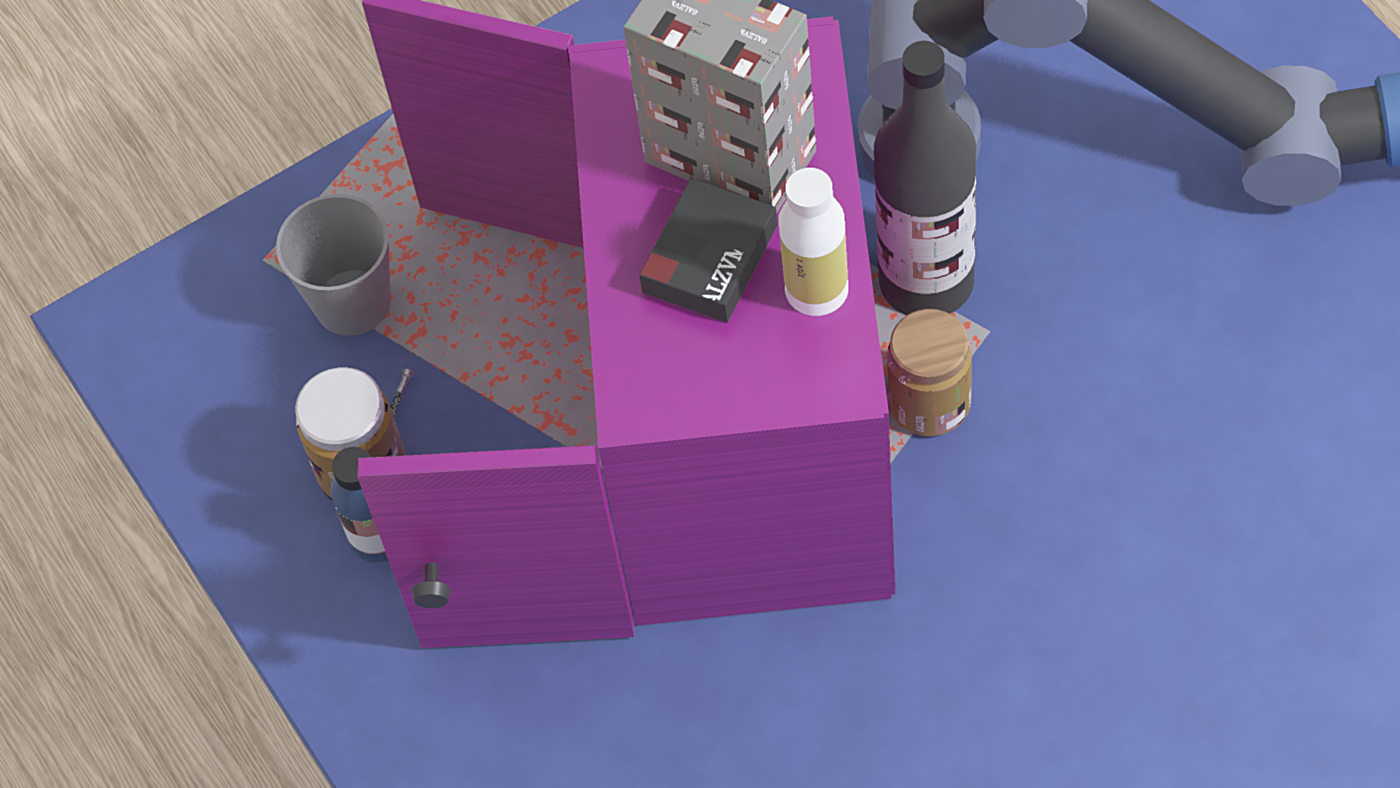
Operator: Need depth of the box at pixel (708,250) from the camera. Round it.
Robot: About 7 ft.
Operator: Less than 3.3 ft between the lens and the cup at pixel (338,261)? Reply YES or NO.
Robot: NO.
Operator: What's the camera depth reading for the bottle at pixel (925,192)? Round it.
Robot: It's 7 ft away.
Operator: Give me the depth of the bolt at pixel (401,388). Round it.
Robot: Somewhere near 8 ft.
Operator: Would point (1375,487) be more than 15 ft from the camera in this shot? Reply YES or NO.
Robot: NO.
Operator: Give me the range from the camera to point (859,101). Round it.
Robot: Looks like 8 ft.
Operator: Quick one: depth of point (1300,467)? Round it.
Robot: Around 8 ft.
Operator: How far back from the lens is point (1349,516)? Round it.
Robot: I'd estimate 7 ft.
